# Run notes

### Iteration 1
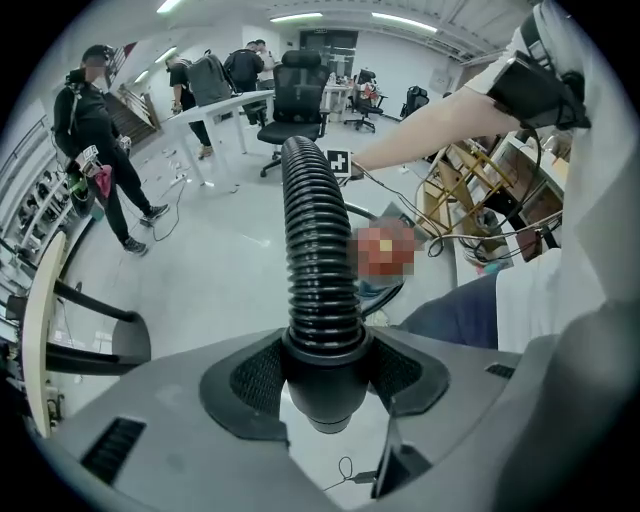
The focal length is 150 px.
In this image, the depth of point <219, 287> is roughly 0.8 m.

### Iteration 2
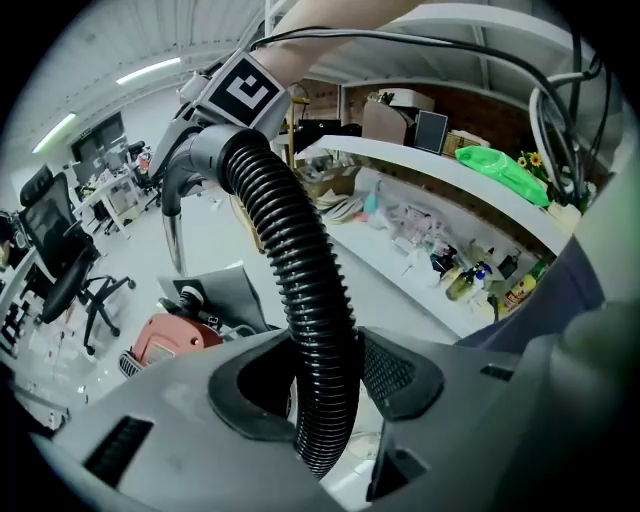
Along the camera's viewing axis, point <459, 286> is 0.4 m out.
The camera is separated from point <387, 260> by 0.6 m.
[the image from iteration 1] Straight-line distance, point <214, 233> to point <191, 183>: 1.0 m.
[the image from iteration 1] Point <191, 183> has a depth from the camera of 1.3 m.
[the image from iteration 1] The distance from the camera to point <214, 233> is 1.0 m.
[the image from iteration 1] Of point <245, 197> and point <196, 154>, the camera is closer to point <245, 197>.
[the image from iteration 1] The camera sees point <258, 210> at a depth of 1.2 m.
